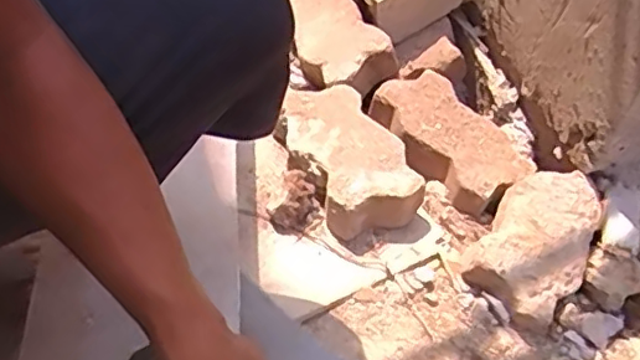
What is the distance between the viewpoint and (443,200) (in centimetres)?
83.7

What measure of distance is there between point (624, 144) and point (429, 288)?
26.3 cm

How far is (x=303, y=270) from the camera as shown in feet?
2.482

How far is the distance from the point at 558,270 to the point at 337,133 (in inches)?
11.33

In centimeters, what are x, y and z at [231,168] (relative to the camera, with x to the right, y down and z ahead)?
(-9.1, -1.2, 72.3)

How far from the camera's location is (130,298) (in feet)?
1.385

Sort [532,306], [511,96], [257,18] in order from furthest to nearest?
[511,96], [532,306], [257,18]

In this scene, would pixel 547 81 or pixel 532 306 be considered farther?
pixel 547 81

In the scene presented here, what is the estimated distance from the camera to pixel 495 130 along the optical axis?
0.871 meters

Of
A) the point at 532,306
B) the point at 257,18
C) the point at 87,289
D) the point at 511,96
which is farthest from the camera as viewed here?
the point at 511,96

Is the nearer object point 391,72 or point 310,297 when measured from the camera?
point 310,297

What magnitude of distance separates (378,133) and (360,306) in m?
0.207

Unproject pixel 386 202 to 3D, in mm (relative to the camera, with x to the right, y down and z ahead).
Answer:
(76, 26, 785)

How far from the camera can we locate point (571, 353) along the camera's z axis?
72.7 centimetres

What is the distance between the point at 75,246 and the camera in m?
0.414

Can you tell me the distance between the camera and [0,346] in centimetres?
64.8

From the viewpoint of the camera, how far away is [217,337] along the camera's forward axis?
0.451 m

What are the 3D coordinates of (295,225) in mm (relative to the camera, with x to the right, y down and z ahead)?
(-27, 51, 789)

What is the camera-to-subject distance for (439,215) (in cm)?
83.2

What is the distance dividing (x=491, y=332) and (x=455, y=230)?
13.9 centimetres

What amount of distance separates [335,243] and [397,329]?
12.1 centimetres

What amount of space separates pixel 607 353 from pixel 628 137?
23.4cm

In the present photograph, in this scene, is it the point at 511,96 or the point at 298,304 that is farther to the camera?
the point at 511,96
